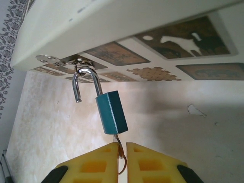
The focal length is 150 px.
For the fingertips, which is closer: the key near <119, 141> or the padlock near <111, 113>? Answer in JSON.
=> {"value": "key"}
